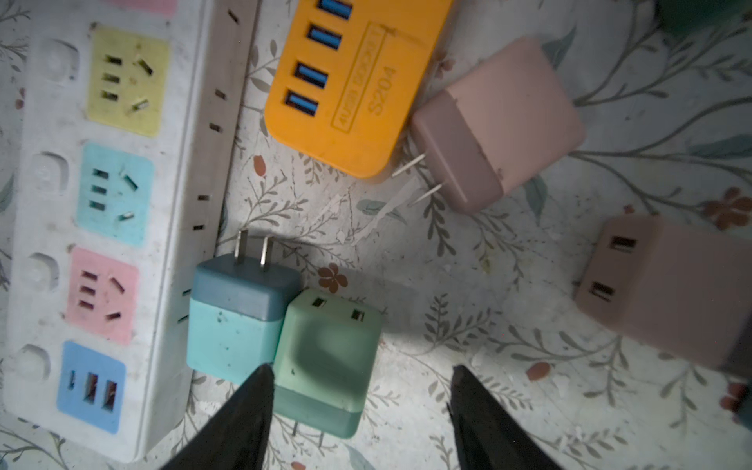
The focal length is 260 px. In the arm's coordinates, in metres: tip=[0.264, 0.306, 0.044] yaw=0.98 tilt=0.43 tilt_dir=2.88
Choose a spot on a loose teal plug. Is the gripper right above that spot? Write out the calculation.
Loose teal plug: at (234, 313)
Spot straight below the gripper: (369, 365)
Gap right in the image ≈ -0.056 m
Gap up in the image ≈ 0.018 m
Image right, in the arm's axes = (cos(yaw), sin(yaw)) = (cos(0.98), sin(0.98)) = (0.557, 0.830)
Image up, in the arm's axes = (-sin(yaw), cos(yaw)) = (-0.830, 0.557)
Move = gap right × image right + gap up × image up = -0.056 × (0.557, 0.830) + 0.018 × (-0.830, 0.557) = (-0.046, -0.036) m
New position = tip + move = (0.264, 0.306) + (-0.046, -0.036) = (0.218, 0.270) m
Length of the move = √((-0.046)² + (-0.036)²) = 0.058 m
Lined up (within 0.02 m)? 0.058 ≥ 0.02, so no
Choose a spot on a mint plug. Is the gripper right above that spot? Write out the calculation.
Mint plug: at (329, 349)
Spot straight below the gripper: (369, 365)
Gap right in the image ≈ -0.017 m
Gap up in the image ≈ 0.005 m
Image right, in the arm's axes = (cos(yaw), sin(yaw)) = (cos(0.98), sin(0.98)) = (0.557, 0.830)
Image up, in the arm's axes = (-sin(yaw), cos(yaw)) = (-0.830, 0.557)
Move = gap right × image right + gap up × image up = -0.017 × (0.557, 0.830) + 0.005 × (-0.830, 0.557) = (-0.014, -0.011) m
New position = tip + move = (0.264, 0.306) + (-0.014, -0.011) = (0.250, 0.295) m
Length of the move = √((-0.014)² + (-0.011)²) = 0.018 m
Lined up (within 0.02 m)? 0.018 < 0.02, so yes
